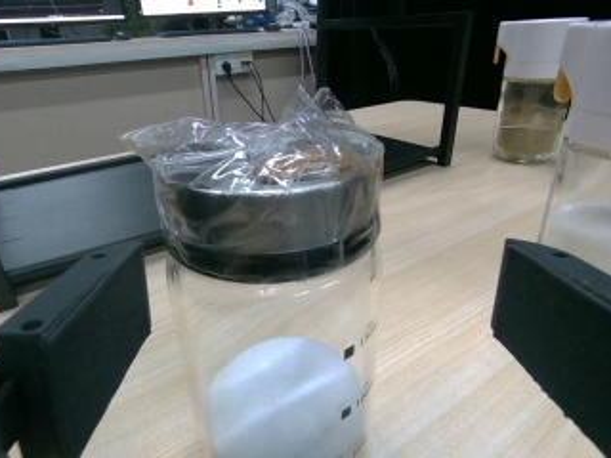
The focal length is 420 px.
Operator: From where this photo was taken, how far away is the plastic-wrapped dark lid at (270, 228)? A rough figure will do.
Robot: Looks like 8 centimeters.
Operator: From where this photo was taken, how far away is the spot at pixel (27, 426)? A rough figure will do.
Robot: Looks like 6 centimeters.
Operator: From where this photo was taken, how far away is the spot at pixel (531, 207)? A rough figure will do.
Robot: Looks like 33 centimeters.
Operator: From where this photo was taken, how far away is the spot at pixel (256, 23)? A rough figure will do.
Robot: Looks like 203 centimeters.
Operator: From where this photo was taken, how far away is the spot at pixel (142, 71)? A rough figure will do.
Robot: Looks like 153 centimeters.
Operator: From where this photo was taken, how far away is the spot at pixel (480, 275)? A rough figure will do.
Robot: Looks like 24 centimeters.
